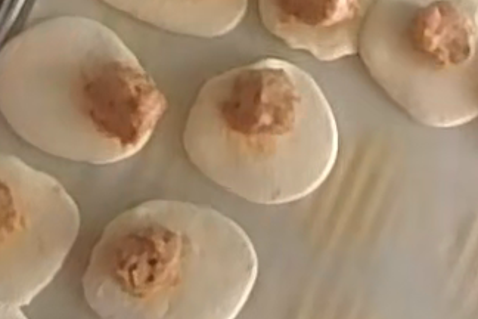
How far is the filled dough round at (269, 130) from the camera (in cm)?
57.7
